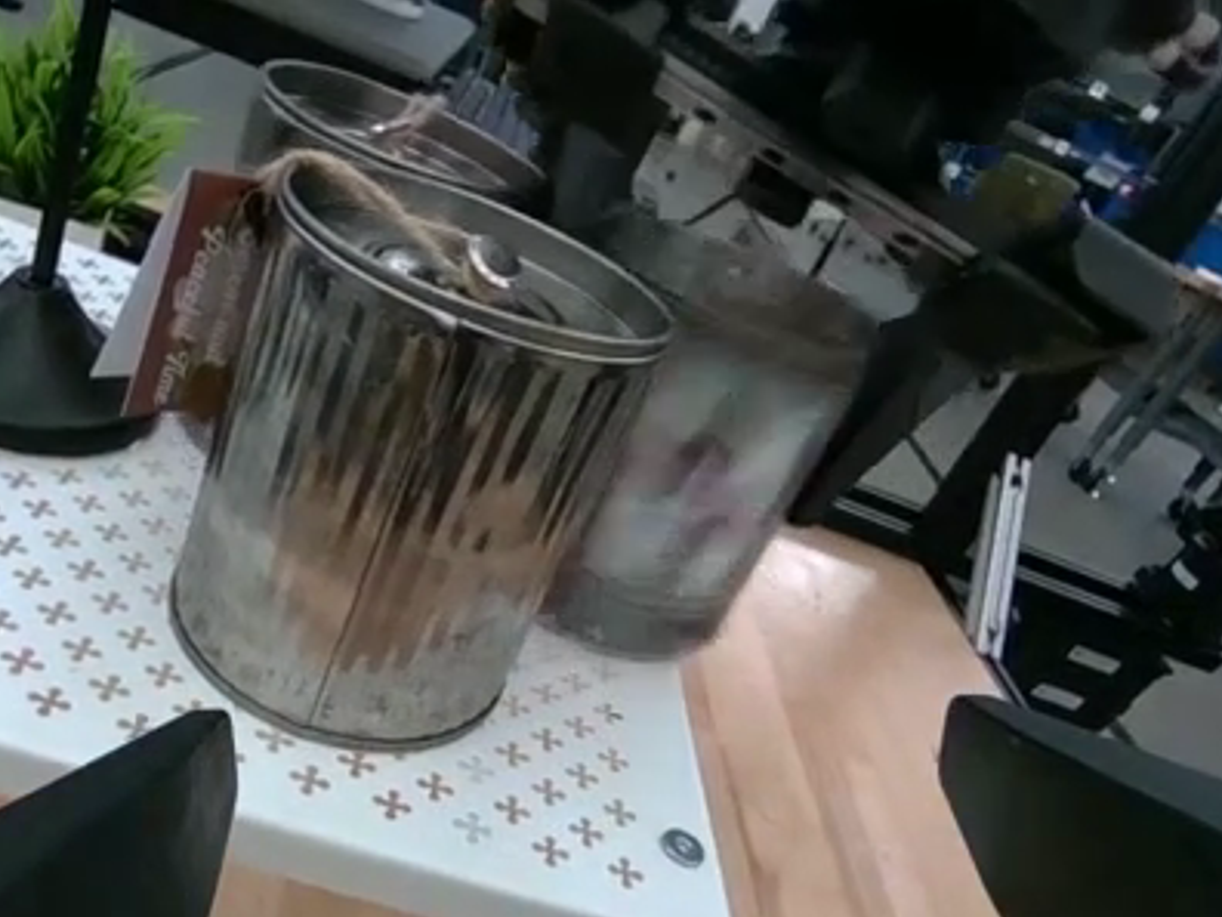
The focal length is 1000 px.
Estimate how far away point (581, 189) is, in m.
0.236
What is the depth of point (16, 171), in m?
0.514
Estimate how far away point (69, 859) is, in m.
0.074
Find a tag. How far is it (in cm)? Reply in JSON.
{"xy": [183, 316], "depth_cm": 18.8}
